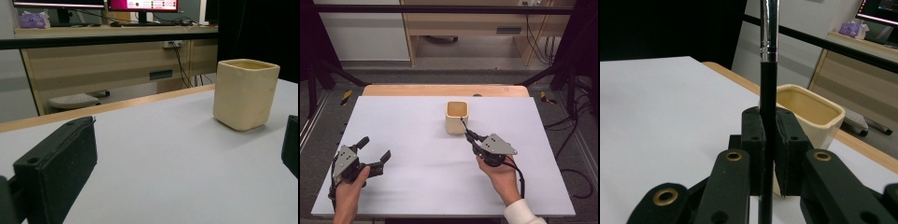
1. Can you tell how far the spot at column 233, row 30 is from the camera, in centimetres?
126.2 centimeters
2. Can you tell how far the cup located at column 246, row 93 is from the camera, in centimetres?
30.4 centimeters
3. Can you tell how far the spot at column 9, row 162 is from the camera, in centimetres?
29.2 centimeters
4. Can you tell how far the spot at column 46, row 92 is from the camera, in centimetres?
135.6 centimeters
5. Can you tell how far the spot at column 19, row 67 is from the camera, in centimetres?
121.8 centimeters
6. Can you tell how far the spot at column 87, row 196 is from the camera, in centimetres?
23.1 centimeters
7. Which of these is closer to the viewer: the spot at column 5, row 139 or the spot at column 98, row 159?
The spot at column 98, row 159
